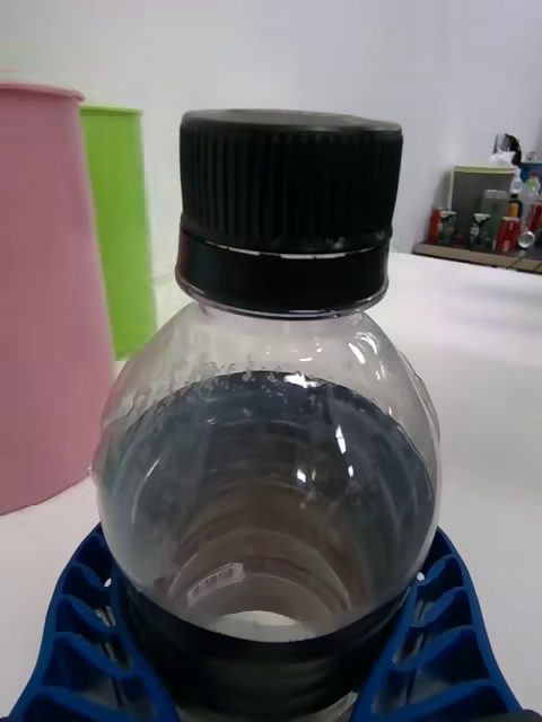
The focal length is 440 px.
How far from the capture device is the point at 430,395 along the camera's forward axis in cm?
38.9

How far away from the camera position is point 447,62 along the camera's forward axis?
1247 mm

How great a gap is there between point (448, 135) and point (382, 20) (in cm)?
61.4

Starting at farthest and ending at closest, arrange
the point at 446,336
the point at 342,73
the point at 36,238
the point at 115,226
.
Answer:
the point at 342,73
the point at 446,336
the point at 115,226
the point at 36,238

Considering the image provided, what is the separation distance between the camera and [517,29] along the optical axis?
5.329ft

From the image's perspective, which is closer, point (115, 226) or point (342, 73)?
point (115, 226)

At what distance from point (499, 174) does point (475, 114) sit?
257 millimetres

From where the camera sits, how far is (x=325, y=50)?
810 mm

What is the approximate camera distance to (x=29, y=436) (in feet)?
0.824

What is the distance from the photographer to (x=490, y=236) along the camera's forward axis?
143.6 centimetres

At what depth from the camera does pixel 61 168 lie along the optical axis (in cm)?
22.5

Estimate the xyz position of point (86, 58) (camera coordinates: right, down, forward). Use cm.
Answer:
(-20.3, -33.9, 48.7)

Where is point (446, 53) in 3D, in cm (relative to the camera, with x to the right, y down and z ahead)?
(49.3, -86.3, 122.2)

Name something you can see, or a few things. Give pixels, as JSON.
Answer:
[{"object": "bottle", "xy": [272, 451]}]

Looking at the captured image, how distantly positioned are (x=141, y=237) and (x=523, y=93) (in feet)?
7.294

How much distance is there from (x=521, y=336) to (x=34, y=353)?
496 millimetres

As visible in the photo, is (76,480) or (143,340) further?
(143,340)

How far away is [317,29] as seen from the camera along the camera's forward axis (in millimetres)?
774
